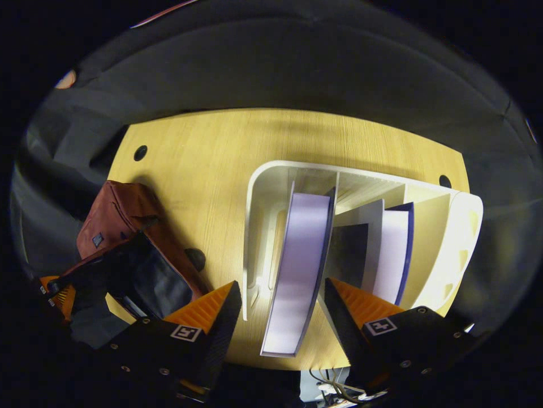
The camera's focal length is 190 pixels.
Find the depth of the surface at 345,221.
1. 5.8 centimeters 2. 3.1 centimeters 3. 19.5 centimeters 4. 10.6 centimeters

3. 19.5 centimeters

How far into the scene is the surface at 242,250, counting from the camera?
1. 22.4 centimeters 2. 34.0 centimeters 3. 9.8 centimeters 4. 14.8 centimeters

2. 34.0 centimeters

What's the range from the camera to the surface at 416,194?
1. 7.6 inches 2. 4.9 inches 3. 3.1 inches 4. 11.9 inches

1. 7.6 inches

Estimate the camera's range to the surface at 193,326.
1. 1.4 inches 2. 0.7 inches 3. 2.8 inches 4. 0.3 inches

3. 2.8 inches

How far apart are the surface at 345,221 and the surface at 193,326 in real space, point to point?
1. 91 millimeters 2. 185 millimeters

2. 185 millimeters

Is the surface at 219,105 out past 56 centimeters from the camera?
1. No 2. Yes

1. No

